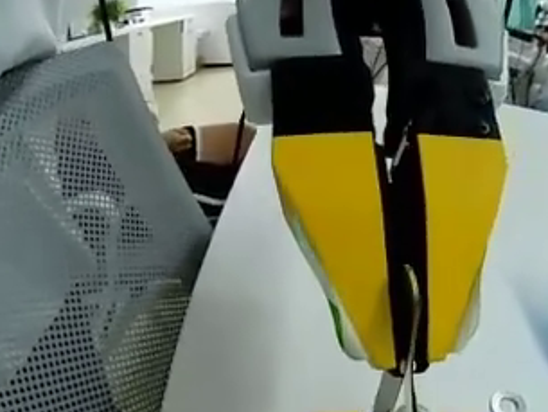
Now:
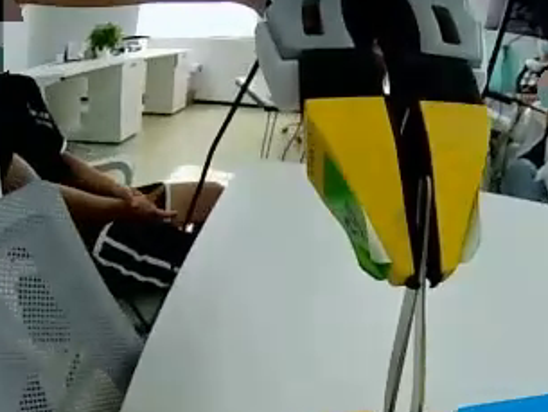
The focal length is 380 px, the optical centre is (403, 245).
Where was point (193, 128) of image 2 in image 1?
[205, 91]
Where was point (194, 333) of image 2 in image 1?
[271, 215]
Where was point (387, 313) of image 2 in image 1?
hidden
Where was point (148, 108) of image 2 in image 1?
[157, 77]
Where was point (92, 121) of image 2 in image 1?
hidden
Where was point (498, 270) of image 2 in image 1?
out of view
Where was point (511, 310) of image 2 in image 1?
out of view
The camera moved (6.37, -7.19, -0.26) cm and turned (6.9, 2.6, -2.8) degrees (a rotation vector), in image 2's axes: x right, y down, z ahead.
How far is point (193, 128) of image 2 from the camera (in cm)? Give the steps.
Same point in image 1: (205, 91)
Lens distortion: too large to triangulate
Depth ≈ 313.1 cm
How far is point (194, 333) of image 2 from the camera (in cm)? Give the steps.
Same point in image 1: (271, 215)
Lens distortion: too large to triangulate
Depth ≈ 29.0 cm
